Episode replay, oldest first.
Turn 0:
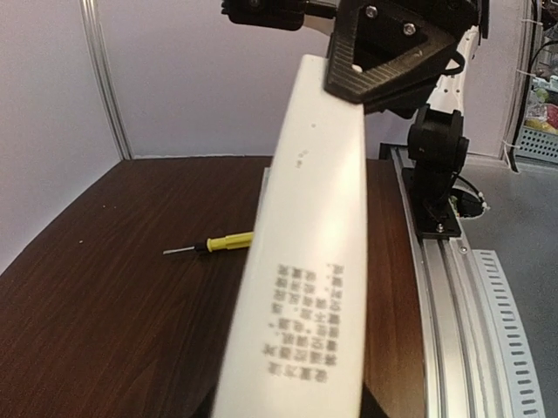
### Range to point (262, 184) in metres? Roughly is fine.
About 0.54m

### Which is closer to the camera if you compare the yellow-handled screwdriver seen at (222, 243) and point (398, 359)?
Point (398, 359)

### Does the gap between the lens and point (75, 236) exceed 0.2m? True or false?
True

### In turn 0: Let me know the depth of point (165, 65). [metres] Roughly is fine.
About 0.61m

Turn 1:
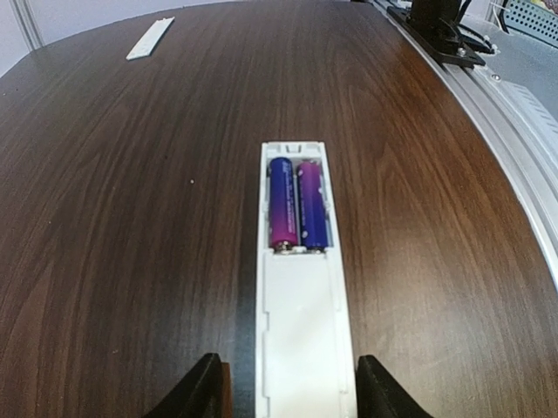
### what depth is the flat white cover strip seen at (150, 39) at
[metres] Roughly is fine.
About 0.30m

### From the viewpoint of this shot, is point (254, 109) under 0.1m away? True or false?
False

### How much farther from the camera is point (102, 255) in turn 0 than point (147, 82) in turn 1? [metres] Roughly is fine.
0.18m

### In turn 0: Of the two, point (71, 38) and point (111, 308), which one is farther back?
Point (71, 38)

